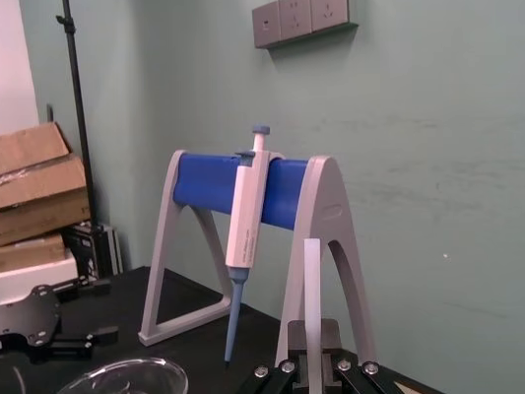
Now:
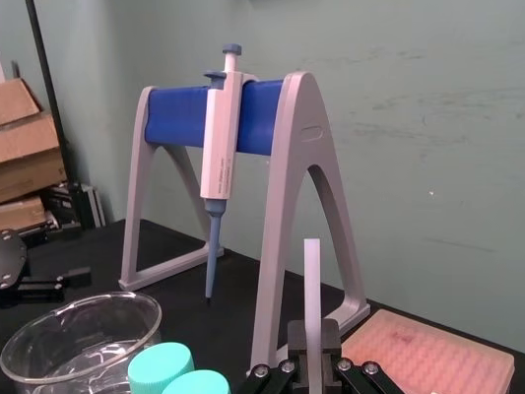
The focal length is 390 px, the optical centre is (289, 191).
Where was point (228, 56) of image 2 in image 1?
[257, 136]
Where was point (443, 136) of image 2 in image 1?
[457, 201]
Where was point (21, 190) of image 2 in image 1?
[44, 227]
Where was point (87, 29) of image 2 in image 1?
[120, 80]
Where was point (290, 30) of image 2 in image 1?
[311, 93]
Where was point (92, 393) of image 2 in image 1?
out of view
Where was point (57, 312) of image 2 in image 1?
[90, 375]
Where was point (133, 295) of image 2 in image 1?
[163, 361]
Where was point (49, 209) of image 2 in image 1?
[69, 246]
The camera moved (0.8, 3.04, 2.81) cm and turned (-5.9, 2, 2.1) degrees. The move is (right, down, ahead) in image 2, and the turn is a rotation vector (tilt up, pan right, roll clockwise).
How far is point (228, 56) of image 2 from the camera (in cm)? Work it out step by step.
Match in image 1: (257, 136)
Lens distortion: small
With the camera's turn undone = (257, 136) rotated by (5.9, -2, -2.1) degrees = (240, 96)
Disparity in y = 96 - 56 = 40 px
Pixels from centre = 96 - 191 = -95 px
Depth = (focal length * move down - pixels from centre * move ahead) / disparity = (390 * 3.04 - (-95) * 2.81) / 40 = (1185.6 - (-266.95)) / 40 = 1452.55 / 40 = 36.3 cm
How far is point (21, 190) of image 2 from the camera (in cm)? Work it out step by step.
Match in image 1: (44, 227)
Lens distortion: small
With the camera's turn undone = (44, 227) rotated by (5.9, -2, -2.1) degrees = (27, 196)
Disparity in x = 27 - 21 = 6 px, too small to triangulate
Depth by eye ~ 160.4 cm
